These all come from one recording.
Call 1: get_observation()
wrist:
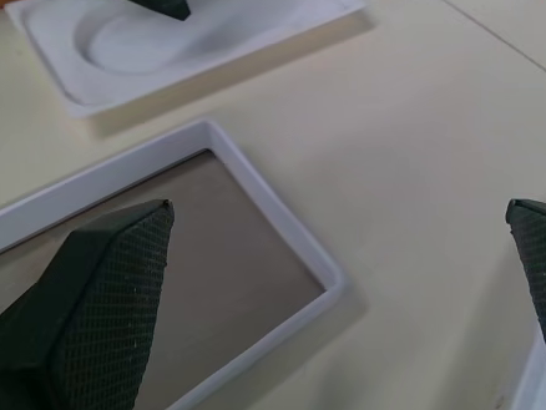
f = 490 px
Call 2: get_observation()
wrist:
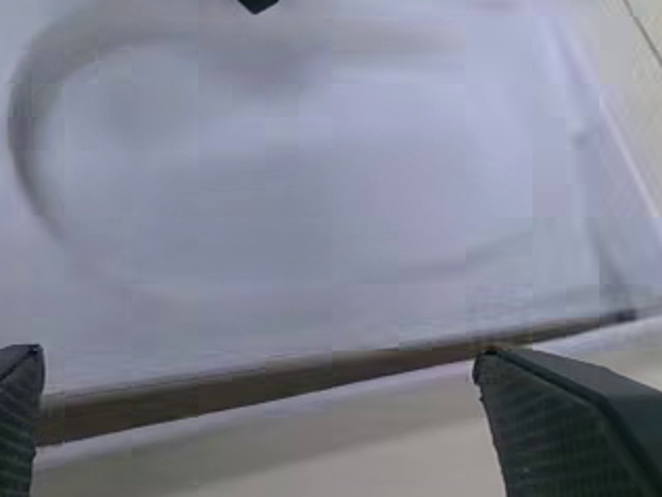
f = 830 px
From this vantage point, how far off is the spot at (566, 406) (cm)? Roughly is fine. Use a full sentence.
The spot at (566, 406) appears at a camera distance of 8cm.

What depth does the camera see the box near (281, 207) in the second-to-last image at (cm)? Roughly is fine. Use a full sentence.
From the lens, the box near (281, 207) in the second-to-last image is about 21cm away.

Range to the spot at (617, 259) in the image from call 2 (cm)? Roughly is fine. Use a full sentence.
Measured from the camera, the spot at (617, 259) in the image from call 2 is 25cm away.

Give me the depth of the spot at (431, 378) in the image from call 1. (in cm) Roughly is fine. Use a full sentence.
The spot at (431, 378) in the image from call 1 lies at roughly 18cm from the camera.

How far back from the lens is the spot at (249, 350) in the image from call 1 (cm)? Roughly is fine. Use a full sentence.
The spot at (249, 350) in the image from call 1 sits 17cm from the camera.

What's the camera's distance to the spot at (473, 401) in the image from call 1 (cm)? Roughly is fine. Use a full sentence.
The camera's distance to the spot at (473, 401) in the image from call 1 comes out to 17cm.

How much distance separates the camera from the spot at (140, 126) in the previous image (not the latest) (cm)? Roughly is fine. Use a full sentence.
Measured from the camera, the spot at (140, 126) in the previous image (not the latest) is 24cm away.

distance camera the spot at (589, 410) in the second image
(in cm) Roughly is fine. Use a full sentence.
The camera sees the spot at (589, 410) in the second image at a depth of 8cm.

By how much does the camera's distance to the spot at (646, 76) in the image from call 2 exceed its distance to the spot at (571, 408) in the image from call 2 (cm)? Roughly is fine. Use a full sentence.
The depth offset of the spot at (646, 76) in the image from call 2 relative to the spot at (571, 408) in the image from call 2 is 23cm.

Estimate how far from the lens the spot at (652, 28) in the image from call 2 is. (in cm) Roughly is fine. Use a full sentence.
The picture puts the spot at (652, 28) in the image from call 2 at a depth of 33cm.

